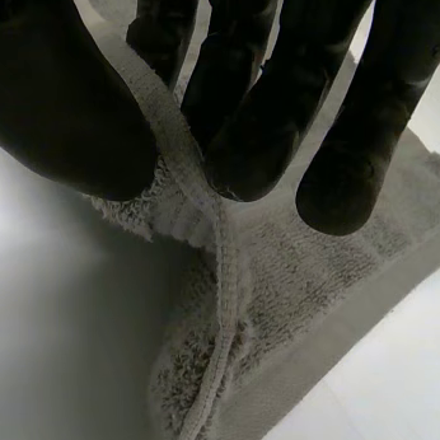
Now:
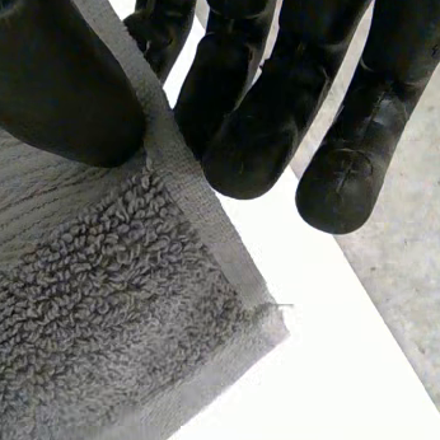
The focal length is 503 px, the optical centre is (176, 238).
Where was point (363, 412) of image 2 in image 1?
out of view
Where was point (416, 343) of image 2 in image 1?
out of view
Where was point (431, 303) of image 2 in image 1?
out of view
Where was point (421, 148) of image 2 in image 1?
out of view
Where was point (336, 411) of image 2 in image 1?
out of view
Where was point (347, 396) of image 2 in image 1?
out of view
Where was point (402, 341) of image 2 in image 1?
out of view
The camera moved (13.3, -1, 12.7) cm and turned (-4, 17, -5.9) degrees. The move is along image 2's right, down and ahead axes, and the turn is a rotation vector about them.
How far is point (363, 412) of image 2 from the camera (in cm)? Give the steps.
In image 1: out of view, so can't triangulate
Estimated depth: about 39.8 cm
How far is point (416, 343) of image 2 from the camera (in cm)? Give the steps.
In image 1: out of view, so can't triangulate
Estimated depth: about 51.8 cm
